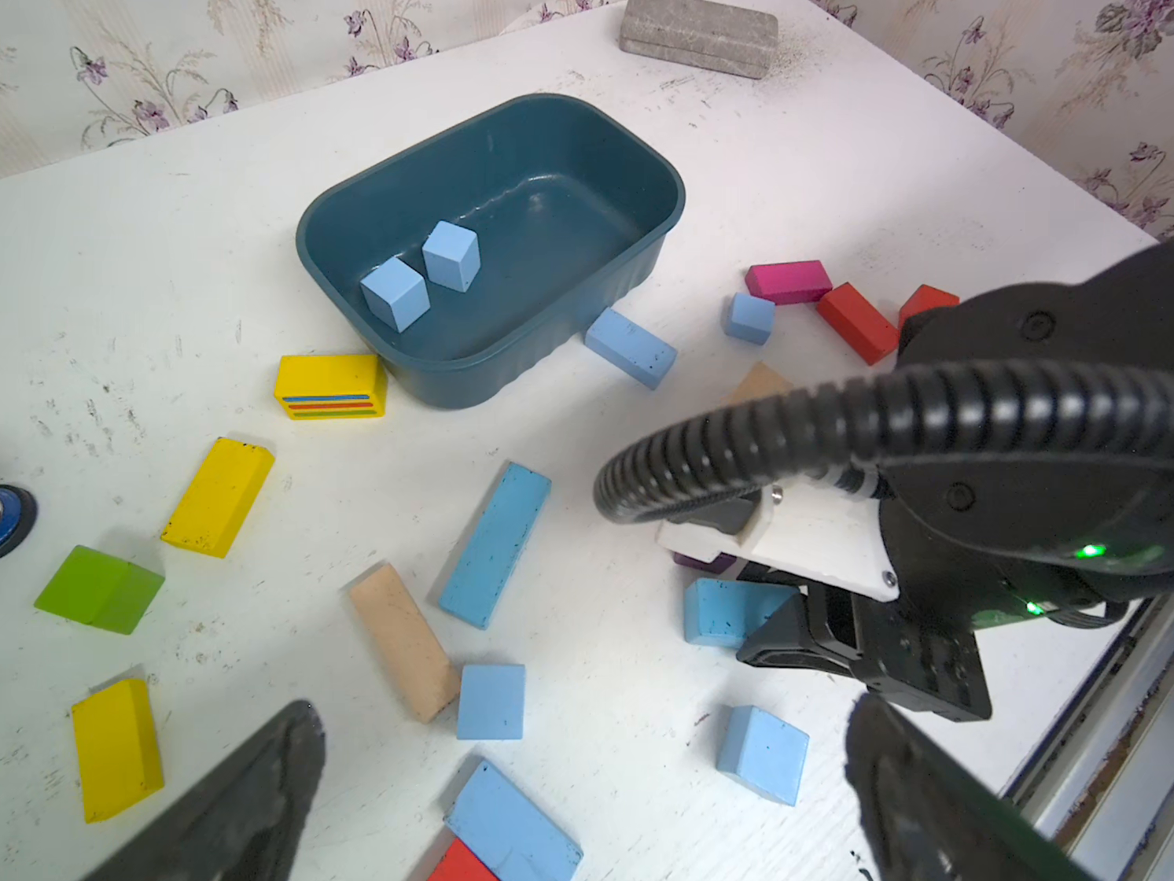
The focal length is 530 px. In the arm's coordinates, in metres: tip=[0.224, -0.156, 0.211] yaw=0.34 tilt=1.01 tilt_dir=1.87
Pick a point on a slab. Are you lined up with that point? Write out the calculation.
Slab: at (513, 829)
Spot straight below the gripper: (560, 748)
Offset right in the image ≈ -0.021 m
Offset up in the image ≈ -0.030 m
Image right, in the arm's axes = (cos(yaw), sin(yaw)) = (cos(0.34), sin(0.34)) = (0.943, 0.333)
Image up, in the arm's axes = (-sin(yaw), cos(yaw)) = (-0.333, 0.943)
Move = offset right × image right + offset up × image up = -0.021 × (0.943, 0.333) + (-0.030) × (-0.333, 0.943) = (-0.010, -0.035) m
Target = tip + move = (0.224, -0.156) + (-0.010, -0.035) = (0.214, -0.191) m
Length of the move = √((-0.010)² + (-0.035)²) = 0.036 m
Lined up (within 0.02 m)? 0.036 ≥ 0.02, so no
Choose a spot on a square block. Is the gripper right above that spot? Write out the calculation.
Square block: at (490, 702)
Spot straight below the gripper: (560, 748)
Offset right in the image ≈ -0.034 m
Offset up in the image ≈ 0.016 m
Image right, in the arm's axes = (cos(yaw), sin(yaw)) = (cos(0.34), sin(0.34)) = (0.943, 0.333)
Image up, in the arm's axes = (-sin(yaw), cos(yaw)) = (-0.333, 0.943)
Move = offset right × image right + offset up × image up = -0.034 × (0.943, 0.333) + 0.016 × (-0.333, 0.943) = (-0.037, 0.004) m
Target = tip + move = (0.224, -0.156) + (-0.037, 0.004) = (0.187, -0.152) m
Length of the move = √((-0.037)² + 0.004²) = 0.037 m
Lined up (within 0.02 m)? 0.037 ≥ 0.02, so no
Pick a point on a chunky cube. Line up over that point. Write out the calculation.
Chunky cube: at (763, 753)
Spot straight below the gripper: (560, 748)
Offset right in the image ≈ 0.094 m
Offset up in the image ≈ -0.002 m
Image right, in the arm's axes = (cos(yaw), sin(yaw)) = (cos(0.34), sin(0.34)) = (0.943, 0.333)
Image up, in the arm's axes = (-sin(yaw), cos(yaw)) = (-0.333, 0.943)
Move = offset right × image right + offset up × image up = 0.094 × (0.943, 0.333) + (-0.002) × (-0.333, 0.943) = (0.089, 0.029) m
Target = tip + move = (0.224, -0.156) + (0.089, 0.029) = (0.313, -0.127) m
Length of the move = √(0.089² + 0.029²) = 0.094 m
Lined up before moving (within 0.02 m)? 0.094 ≥ 0.02, so no
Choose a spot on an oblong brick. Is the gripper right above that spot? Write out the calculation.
Oblong brick: at (631, 347)
Spot straight below the gripper: (560, 748)
Offset right in the image ≈ 0.042 m
Offset up in the image ≈ 0.226 m
Image right, in the arm's axes = (cos(yaw), sin(yaw)) = (cos(0.34), sin(0.34)) = (0.943, 0.333)
Image up, in the arm's axes = (-sin(yaw), cos(yaw)) = (-0.333, 0.943)
Move = offset right × image right + offset up × image up = 0.042 × (0.943, 0.333) + 0.226 × (-0.333, 0.943) = (-0.036, 0.227) m
Target = tip + move = (0.224, -0.156) + (-0.036, 0.227) = (0.188, 0.071) m
Length of the move = √((-0.036)² + 0.227²) = 0.230 m
Lined up (within 0.02 m)? 0.230 ≥ 0.02, so no
